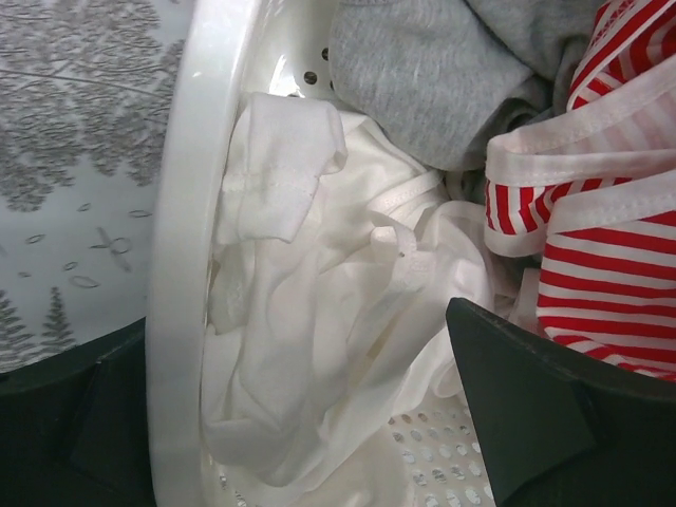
From the lens, the surface at (399, 93) is about 14.9 cm away.
The distance from the camera to the surface at (130, 357) is 9.5 cm.
The direct distance between the surface at (456, 228) and the surface at (399, 93) works out to 5.5 cm.
The z-distance from the camera to the surface at (58, 229) is 15.8 cm.
The camera sees the surface at (440, 345) at a depth of 15.3 cm.
